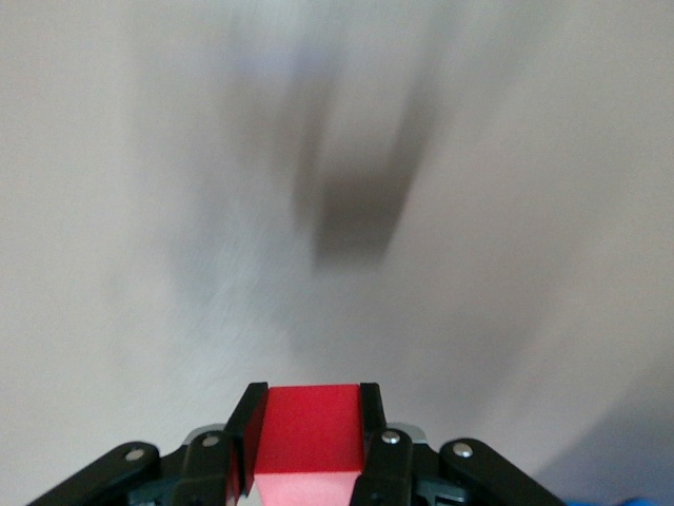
Need depth of the red cube at 312,426 from the camera. Use cm. Answer: 13.8
Need depth of the point at 440,285 from the camera. Use cm. Answer: 23.1
Need depth of the point at 179,405 from the camera. Use cm. Answer: 26.9
Need depth of the point at 124,69 from the camera. Use cm. Answer: 16.3
Need depth of the point at 165,212 from the camera. Use cm. Answer: 19.7
Need depth of the point at 175,361 from the camera. Use cm. Answer: 24.9
